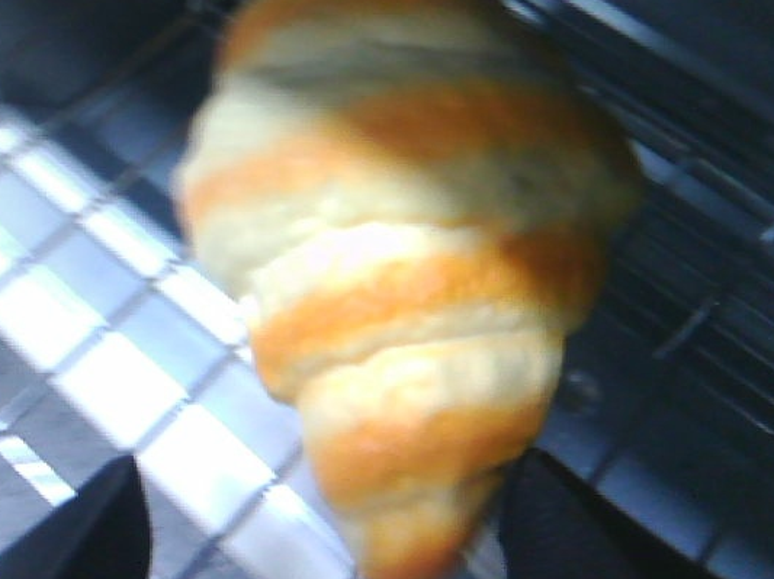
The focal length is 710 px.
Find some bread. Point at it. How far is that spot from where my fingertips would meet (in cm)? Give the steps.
Where the fingertips would meet: at (336, 505), depth ≈ 11.7 cm
Bread: at (405, 190), depth ≈ 11.2 cm
Forward = object depth - fingertip depth = 11.2 - 11.7 = -0.5 cm
Right of the fingertips ≈ 1.1 cm
Down from the fingertips ≈ -5.1 cm
Distance = sqrt(forward^2 + right^2 + down^2) = sqrt((-0.5)^2 + 1.1^2 + (-5.1)^2) = 5.2 cm
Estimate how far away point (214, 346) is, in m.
0.189
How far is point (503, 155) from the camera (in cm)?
11.8
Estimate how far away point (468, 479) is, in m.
0.120
